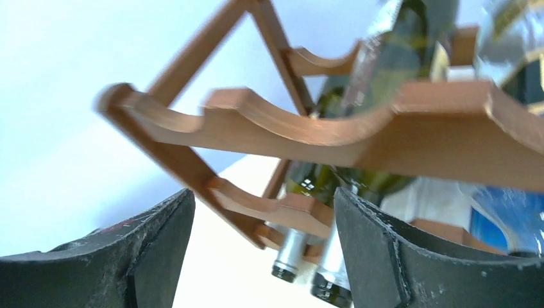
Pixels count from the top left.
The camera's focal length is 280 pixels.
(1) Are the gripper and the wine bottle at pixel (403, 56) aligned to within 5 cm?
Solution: No
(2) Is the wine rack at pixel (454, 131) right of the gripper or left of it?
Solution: Right, as far as I can tell.
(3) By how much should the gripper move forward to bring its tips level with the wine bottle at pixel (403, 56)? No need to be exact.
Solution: The wine bottle at pixel (403, 56): 12 cm.
